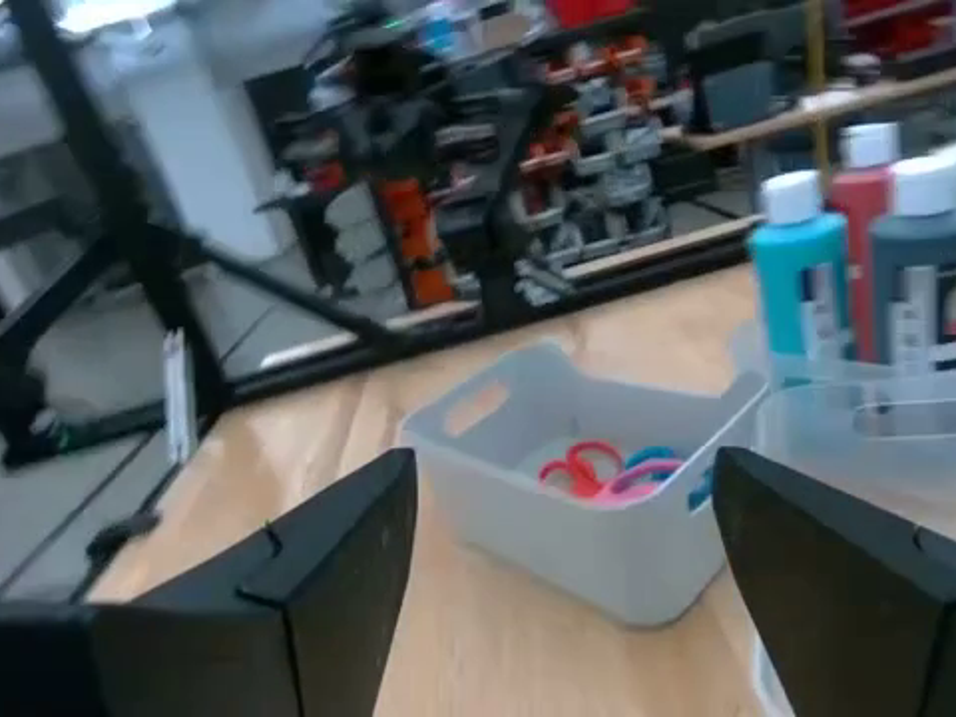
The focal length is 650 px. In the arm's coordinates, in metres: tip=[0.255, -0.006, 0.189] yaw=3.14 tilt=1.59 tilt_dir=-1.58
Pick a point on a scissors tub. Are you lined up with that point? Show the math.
Scissors tub: at (628, 556)
Going straight down, the gripper lands: below the image
Offset right in the image ≈ 0.008 m
Offset up in the image ≈ 0.145 m
Image right, in the arm's axes = (cos(yaw), sin(yaw)) = (cos(3.14), sin(3.14)) = (-1.000, 0.002)
Image up, in the arm's axes = (-sin(yaw), cos(yaw)) = (-0.002, -1.000)
Move = offset right * image right + offset up * image up = 0.008 * (-1.000, 0.002) + 0.145 * (-0.002, -1.000) = (-0.008, -0.145) m
Goal = tip + move = (0.255, -0.006) + (-0.008, -0.145) = (0.247, -0.151) m
Distance to move = sqrt((-0.008)^2 + (-0.145)^2) = 0.145 m
Lined up (within 0.02 m)? 0.145 >= 0.02, so no
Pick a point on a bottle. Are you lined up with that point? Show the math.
Bottle: at (863, 182)
Going straight down, the gripper lands: below the image
Offset right in the image ≈ 0.217 m
Offset up in the image ≈ 0.325 m
Image right, in the arm's axes = (cos(yaw), sin(yaw)) = (cos(3.14), sin(3.14)) = (-1.000, 0.002)
Image up, in the arm's axes = (-sin(yaw), cos(yaw)) = (-0.002, -1.000)
Move = offset right * image right + offset up * image up = 0.217 * (-1.000, 0.002) + 0.325 * (-0.002, -1.000) = (-0.218, -0.325) m
Goal = tip + move = (0.255, -0.006) + (-0.218, -0.325) = (0.037, -0.331) m
Distance to move = sqrt((-0.218)^2 + (-0.325)^2) = 0.391 m
Lined up (within 0.02 m)? 0.391 >= 0.02, so no
